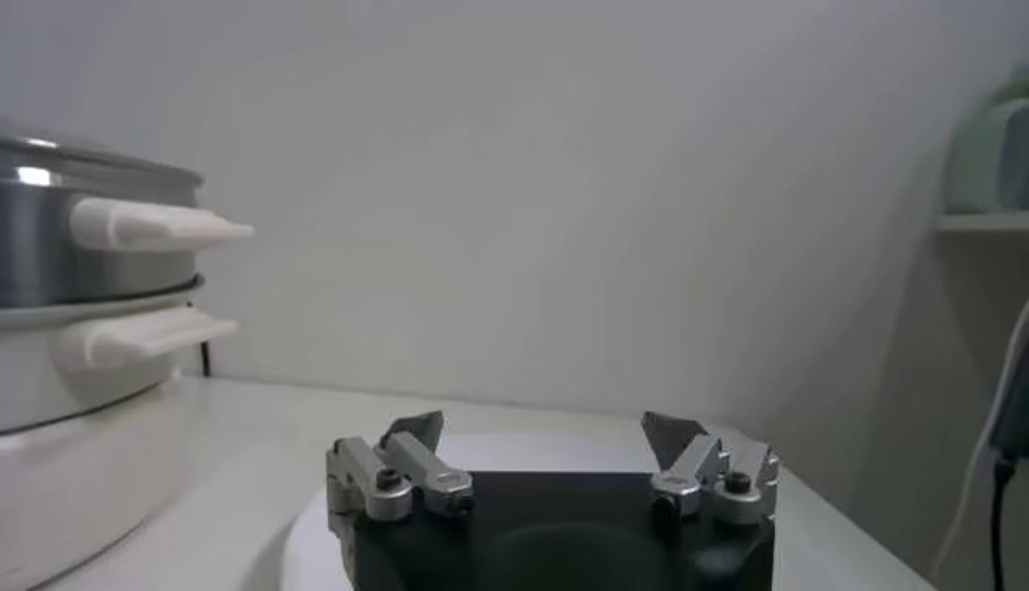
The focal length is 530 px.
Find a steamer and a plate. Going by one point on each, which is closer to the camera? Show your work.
Steamer: pixel (81, 243), depth ≈ 25.0 cm
Plate: pixel (531, 450), depth ≈ 46.4 cm
Depths: 25.0 < 46.4
Answer: steamer
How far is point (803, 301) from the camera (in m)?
0.63
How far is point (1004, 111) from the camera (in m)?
0.58
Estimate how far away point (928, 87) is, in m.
0.60
